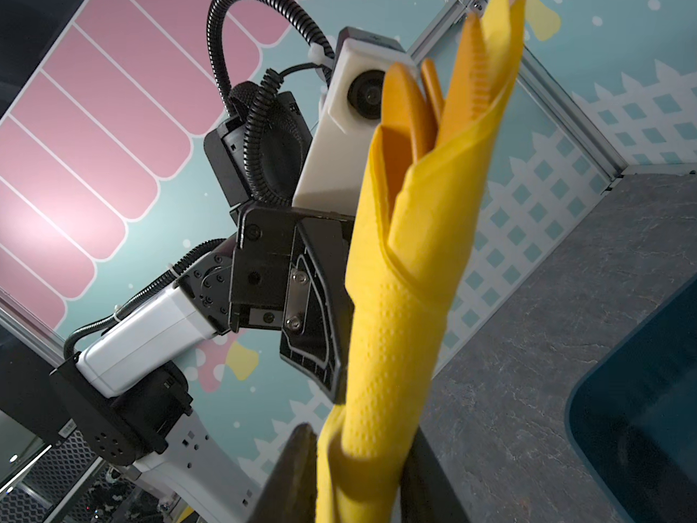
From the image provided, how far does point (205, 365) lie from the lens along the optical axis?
79.4 centimetres

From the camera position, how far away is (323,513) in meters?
0.08

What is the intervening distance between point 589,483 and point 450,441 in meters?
0.22

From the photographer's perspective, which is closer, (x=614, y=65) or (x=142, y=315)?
(x=142, y=315)

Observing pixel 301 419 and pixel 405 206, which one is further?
pixel 301 419

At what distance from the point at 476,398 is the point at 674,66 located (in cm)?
50.2

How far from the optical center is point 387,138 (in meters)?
0.07

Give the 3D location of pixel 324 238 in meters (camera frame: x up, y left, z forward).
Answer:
(0.010, 0.010, 0.157)

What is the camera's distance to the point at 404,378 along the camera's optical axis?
70 millimetres

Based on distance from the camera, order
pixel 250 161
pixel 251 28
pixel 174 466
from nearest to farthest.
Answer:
pixel 250 161 < pixel 174 466 < pixel 251 28

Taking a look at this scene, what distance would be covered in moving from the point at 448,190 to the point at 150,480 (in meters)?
0.46

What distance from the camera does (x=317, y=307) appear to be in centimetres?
16.6

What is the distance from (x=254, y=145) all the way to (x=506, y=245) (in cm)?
65.1

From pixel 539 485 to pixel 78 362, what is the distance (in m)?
0.49

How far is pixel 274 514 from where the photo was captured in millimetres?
68

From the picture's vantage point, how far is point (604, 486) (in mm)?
281

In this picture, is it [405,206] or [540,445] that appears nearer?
[405,206]

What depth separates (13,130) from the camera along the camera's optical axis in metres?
0.71

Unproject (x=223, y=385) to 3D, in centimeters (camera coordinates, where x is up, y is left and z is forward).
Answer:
(-24.8, 26.7, 80.2)

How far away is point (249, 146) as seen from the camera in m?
0.20

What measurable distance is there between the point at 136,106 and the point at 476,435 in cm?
80.2

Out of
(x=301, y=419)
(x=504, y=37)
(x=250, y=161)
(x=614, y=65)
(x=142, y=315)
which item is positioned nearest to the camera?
(x=504, y=37)

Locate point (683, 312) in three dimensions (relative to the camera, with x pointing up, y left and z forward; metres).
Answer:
(-0.044, -0.311, 0.328)
